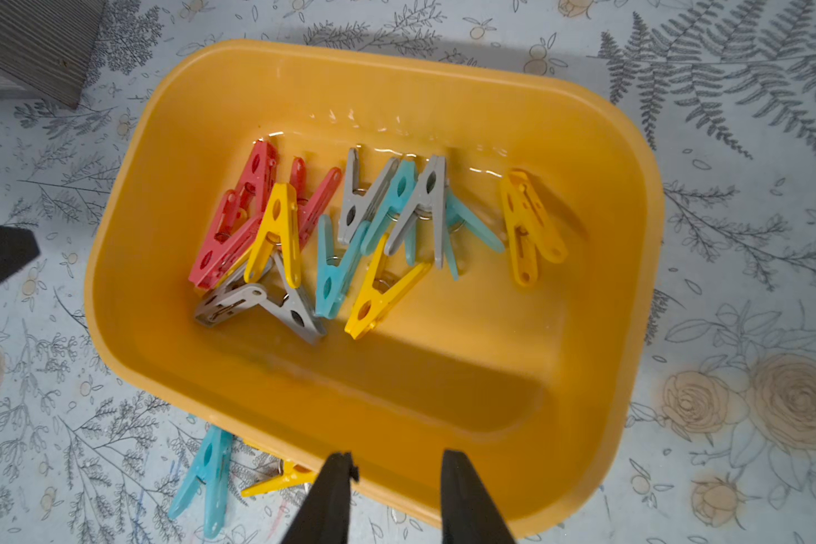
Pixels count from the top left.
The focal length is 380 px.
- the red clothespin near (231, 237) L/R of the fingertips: left
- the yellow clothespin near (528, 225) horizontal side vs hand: right
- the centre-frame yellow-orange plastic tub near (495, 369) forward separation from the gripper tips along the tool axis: 0.09 m
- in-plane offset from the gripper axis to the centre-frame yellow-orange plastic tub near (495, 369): 0.05 m right and 0.05 m down
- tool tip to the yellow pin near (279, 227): 0.15 m
